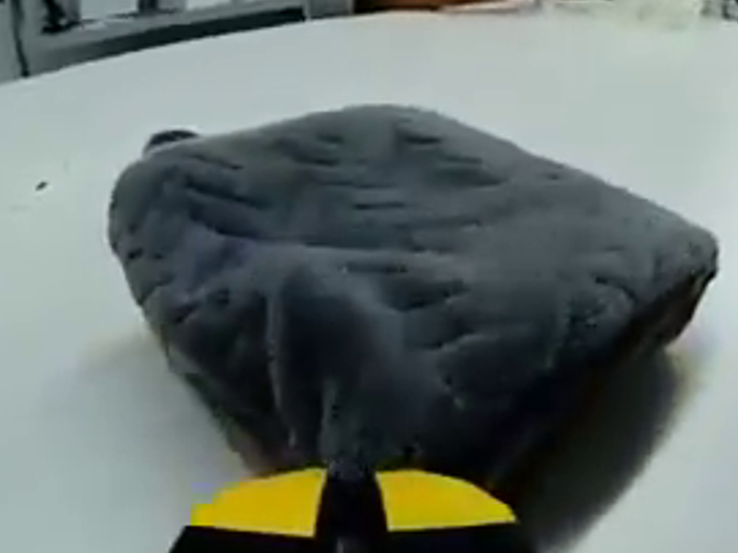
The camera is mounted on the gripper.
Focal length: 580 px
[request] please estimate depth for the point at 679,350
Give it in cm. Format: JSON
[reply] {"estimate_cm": 22}
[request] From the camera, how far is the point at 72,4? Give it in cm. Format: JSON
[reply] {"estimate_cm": 185}
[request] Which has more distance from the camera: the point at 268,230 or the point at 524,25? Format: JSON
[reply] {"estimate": "point at 524,25"}
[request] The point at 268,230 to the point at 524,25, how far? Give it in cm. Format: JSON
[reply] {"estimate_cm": 101}
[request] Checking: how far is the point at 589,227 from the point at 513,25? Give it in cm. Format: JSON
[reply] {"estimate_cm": 99}
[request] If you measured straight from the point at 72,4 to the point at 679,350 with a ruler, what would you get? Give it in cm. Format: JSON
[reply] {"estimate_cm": 234}
